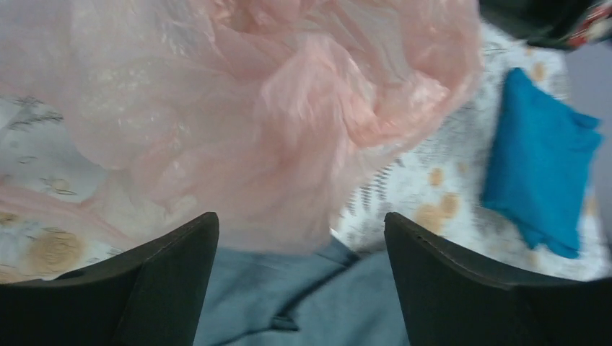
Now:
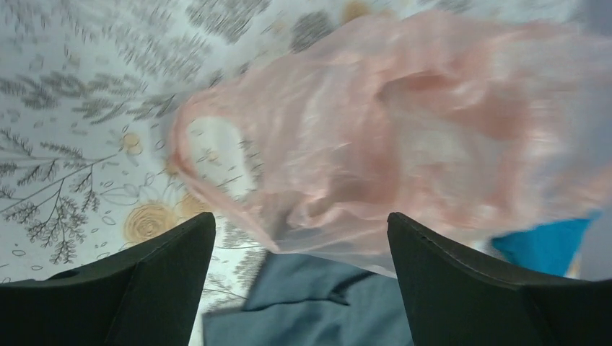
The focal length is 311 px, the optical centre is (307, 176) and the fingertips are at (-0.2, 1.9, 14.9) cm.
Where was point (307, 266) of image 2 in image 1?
[233, 293]
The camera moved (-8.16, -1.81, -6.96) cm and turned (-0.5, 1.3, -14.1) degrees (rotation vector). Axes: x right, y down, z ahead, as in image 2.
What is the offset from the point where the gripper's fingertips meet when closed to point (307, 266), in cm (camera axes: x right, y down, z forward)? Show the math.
In image 1: (233, 293)
Lens distortion: small
With the camera's turn undone = (233, 293) rotated by (0.5, -1.3, 14.1) degrees = (200, 268)
Shift in x = 200 - 307 = -107 px
Pixels from centre = 200 - 307 = -107 px
Depth = (focal length * move right - pixels from centre * move ahead) / shift = (311 * (-8.16) - (-107) * (-6.96)) / (-107) = (-2537.76 - 744.72) / (-107) = -3282.48 / (-107) = 30.7 cm
Right of the camera = (x - centre x) * depth / focal length = (307 - 307) * 30.7 / 311 = 0.0 cm
Down from the camera = (y - centre y) * depth / focal length = (266 - 176) * 30.7 / 311 = 8.9 cm
Offset = (right, down, depth) - fingertips = (0.0, 8.9, 30.7) - (-0.2, 1.9, 14.9) = (0.2, 7.0, 15.8) cm
Would the fingertips close on that exact spot? no
